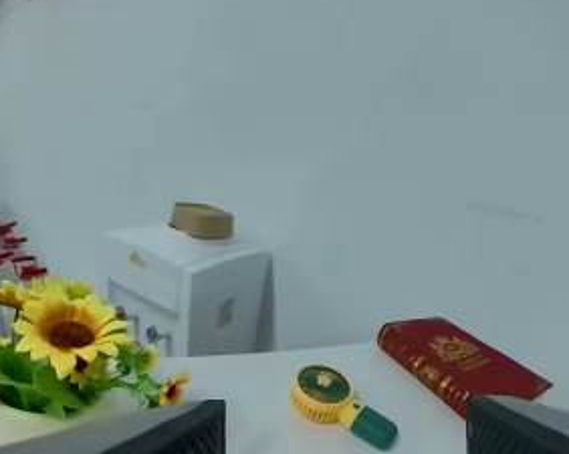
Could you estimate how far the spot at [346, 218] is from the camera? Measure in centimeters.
73.2

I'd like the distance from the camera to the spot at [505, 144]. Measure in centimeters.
52.7

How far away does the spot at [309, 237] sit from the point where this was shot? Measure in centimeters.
78.9

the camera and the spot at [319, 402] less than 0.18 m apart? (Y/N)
N

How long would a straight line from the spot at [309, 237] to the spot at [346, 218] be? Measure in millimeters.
112

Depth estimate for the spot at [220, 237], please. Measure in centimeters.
77.5

